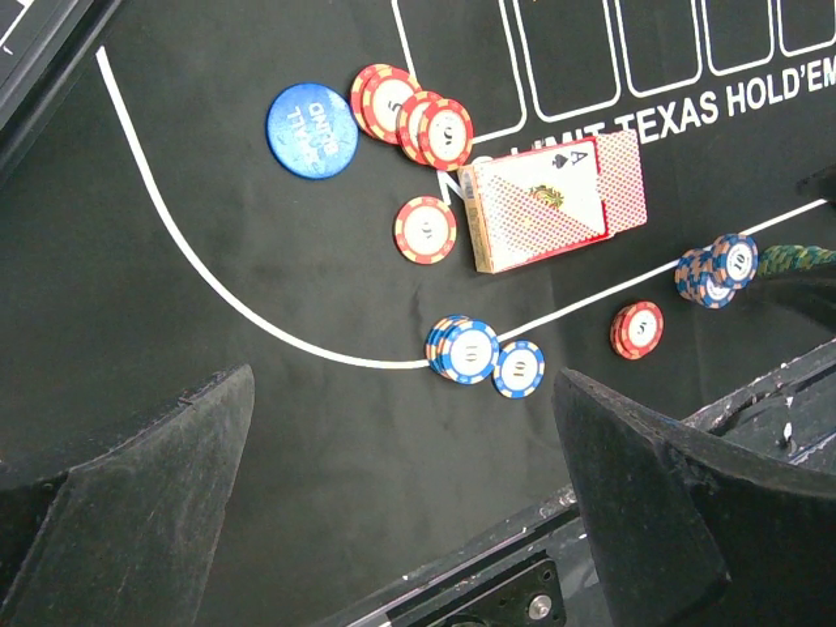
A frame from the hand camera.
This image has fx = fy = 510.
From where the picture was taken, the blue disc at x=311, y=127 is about 0.271 meters away.
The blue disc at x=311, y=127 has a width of 0.049 meters.
